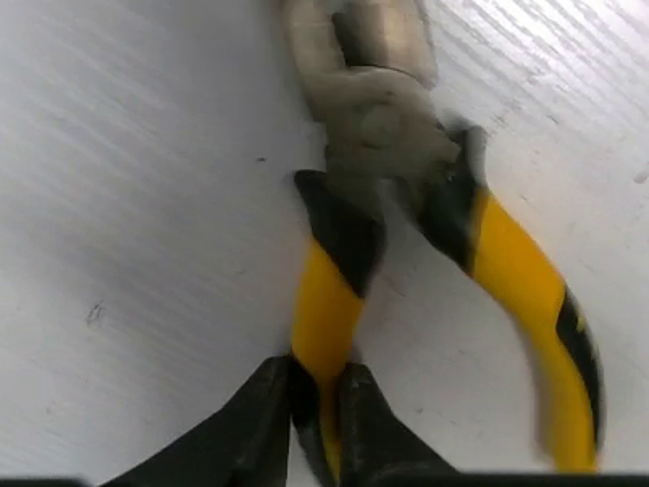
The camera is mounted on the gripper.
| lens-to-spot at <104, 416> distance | 15.4 centimetres |
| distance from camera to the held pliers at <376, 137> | 11.6 centimetres |
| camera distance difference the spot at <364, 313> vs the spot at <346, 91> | 2.7 centimetres |
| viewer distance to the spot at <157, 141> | 12.4 centimetres |
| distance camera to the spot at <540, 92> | 12.0 centimetres |
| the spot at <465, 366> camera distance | 14.7 centimetres |
